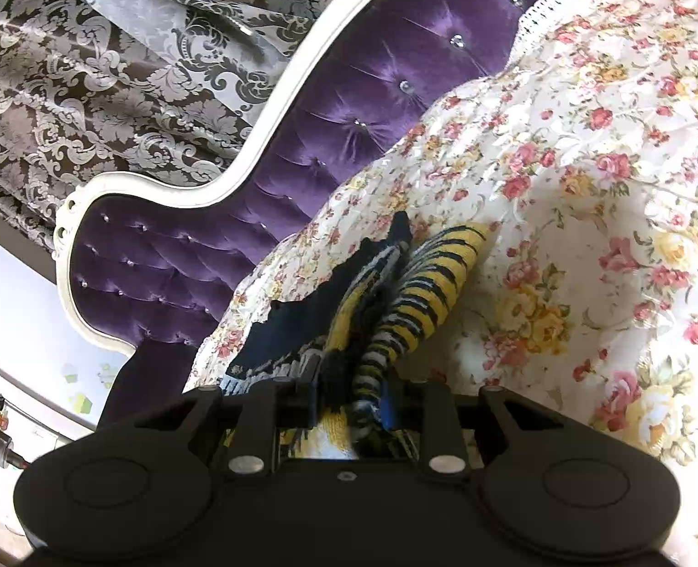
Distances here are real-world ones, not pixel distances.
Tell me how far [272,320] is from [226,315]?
303 millimetres

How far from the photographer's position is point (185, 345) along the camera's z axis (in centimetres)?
77.0

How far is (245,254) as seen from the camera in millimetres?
664

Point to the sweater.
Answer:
[417,284]

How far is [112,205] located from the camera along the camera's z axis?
63.3cm

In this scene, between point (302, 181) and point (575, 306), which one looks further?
point (302, 181)

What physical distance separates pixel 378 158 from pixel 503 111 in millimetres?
209

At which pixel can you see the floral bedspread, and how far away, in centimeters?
[595, 192], 15.0 centimeters

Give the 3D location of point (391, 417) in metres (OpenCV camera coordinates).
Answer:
(0.012, 0.037, 0.088)

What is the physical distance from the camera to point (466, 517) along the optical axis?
42mm

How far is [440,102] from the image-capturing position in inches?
13.84

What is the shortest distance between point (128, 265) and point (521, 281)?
79.7 cm

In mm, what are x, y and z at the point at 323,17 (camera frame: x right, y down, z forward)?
(-34, -348, 345)

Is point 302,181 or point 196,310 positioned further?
point 196,310

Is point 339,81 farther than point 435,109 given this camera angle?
Yes

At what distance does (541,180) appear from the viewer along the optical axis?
0.620 ft

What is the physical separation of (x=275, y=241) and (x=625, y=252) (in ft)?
1.896

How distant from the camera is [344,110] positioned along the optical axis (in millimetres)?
416

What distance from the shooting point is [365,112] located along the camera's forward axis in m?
0.409
